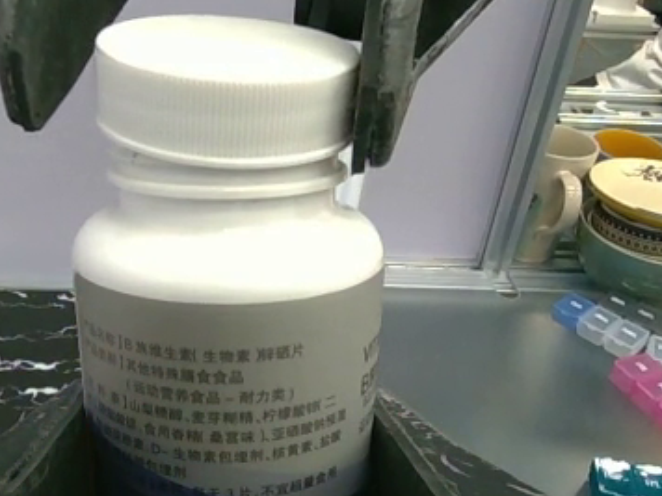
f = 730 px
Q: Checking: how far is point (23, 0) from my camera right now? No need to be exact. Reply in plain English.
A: It's 4 in away.
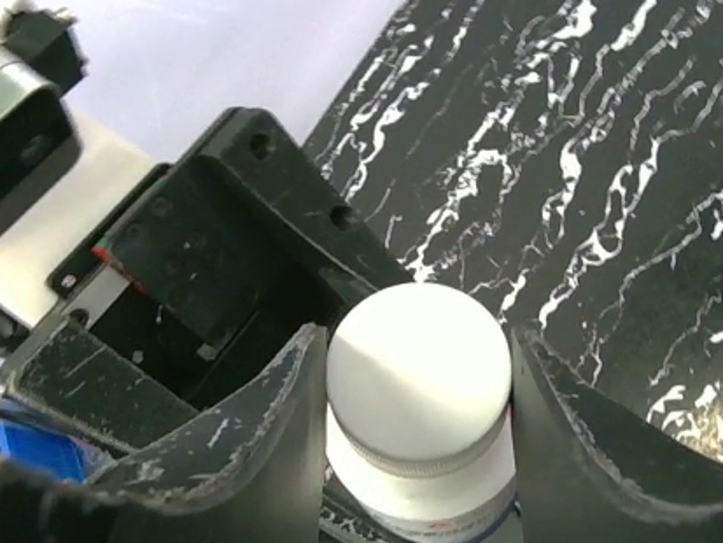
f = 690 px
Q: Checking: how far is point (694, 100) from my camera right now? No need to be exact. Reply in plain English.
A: It's 18 in away.
